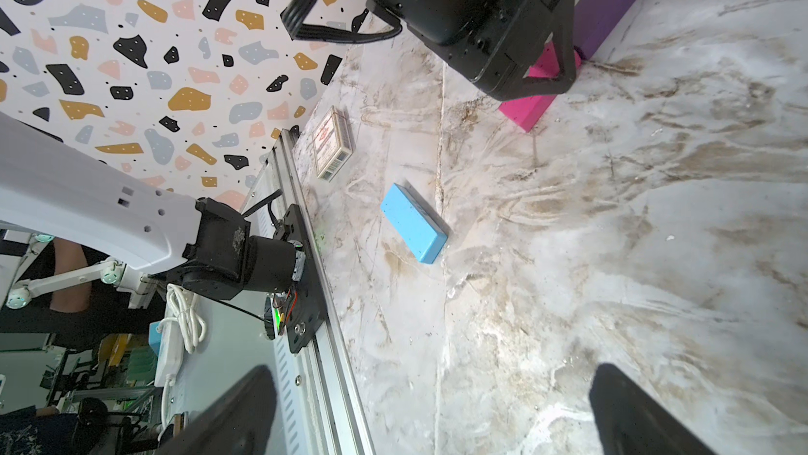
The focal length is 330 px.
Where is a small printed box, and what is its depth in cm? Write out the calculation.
Position in the image: (332, 135)
Edges: (329, 110), (335, 173)
Apparent size = √((335 - 329)² + (173 - 110)²) = 63 px
Real size ≈ 9.2 cm
Distance = focal length · real size / apparent size = 330 · 9.2 / 63 = 48.2 cm
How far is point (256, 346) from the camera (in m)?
0.464
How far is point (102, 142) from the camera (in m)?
0.534
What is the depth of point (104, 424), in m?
1.925
